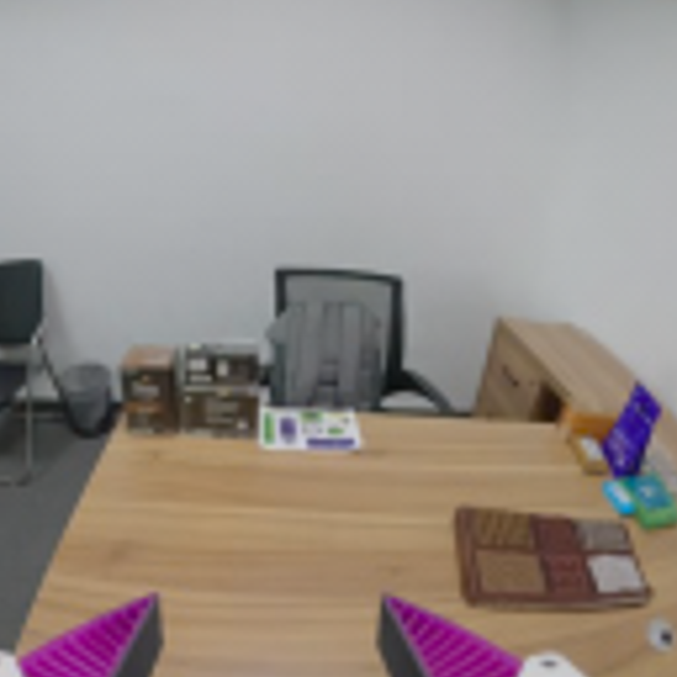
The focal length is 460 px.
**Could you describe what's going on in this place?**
It looks like a plain office with light walls and a wooden desk, with a mesh-backed chair behind it holding a grey backpack. On the desk are some brown boxes, a printed sheet, a brown patchwork-patterned item and a few colourful small things. Two pink ridged gripper fingers reach in from the bottom.

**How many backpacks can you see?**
Just one

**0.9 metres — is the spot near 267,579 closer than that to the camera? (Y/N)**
Y

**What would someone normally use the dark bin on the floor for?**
Throwing away rubbish

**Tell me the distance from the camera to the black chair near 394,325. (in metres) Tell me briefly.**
About 1.48 metres.

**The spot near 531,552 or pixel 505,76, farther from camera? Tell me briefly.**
Pixel 505,76 sits farther back.

